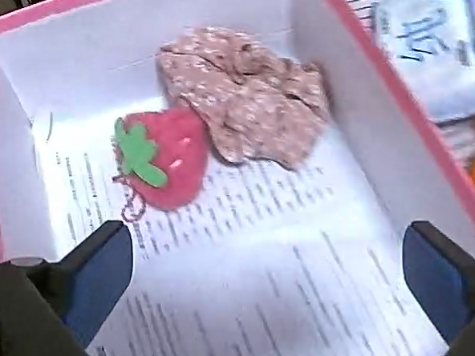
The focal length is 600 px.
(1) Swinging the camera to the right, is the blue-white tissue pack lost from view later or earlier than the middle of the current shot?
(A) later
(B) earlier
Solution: A
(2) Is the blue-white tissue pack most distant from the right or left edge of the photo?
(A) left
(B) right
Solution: A
